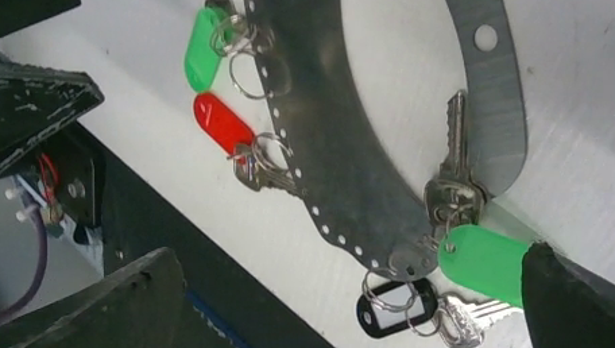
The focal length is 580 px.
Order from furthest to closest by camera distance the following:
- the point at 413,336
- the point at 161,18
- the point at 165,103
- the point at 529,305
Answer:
the point at 165,103 → the point at 161,18 → the point at 413,336 → the point at 529,305

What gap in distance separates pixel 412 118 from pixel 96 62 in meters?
0.234

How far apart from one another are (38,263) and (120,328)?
18.57 inches

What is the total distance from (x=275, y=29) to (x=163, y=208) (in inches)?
6.50

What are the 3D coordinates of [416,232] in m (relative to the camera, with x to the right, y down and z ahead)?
(0.044, 0.024, 0.232)

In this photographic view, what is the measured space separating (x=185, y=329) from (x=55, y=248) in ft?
0.624

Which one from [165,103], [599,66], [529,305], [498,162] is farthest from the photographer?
[165,103]

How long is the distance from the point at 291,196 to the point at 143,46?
12.6 centimetres

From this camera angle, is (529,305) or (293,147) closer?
(529,305)

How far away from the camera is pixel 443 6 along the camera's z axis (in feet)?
0.643

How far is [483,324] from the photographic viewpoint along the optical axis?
224mm

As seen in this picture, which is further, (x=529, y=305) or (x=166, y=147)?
(x=166, y=147)

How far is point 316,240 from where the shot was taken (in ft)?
0.922

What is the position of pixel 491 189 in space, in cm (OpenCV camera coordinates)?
(6.6, 0.6, 20.4)

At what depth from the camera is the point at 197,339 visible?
1.296 ft

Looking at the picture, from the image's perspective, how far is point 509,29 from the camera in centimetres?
18.2

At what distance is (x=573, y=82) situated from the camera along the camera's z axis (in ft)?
0.567

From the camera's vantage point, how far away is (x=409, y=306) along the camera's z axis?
0.247m

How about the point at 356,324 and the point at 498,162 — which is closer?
the point at 498,162

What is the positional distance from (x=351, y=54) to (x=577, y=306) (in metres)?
0.148

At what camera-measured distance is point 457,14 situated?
193 mm

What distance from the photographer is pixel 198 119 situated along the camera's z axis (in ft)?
1.029

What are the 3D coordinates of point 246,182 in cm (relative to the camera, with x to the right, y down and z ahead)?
(-3.1, 0.5, 30.1)
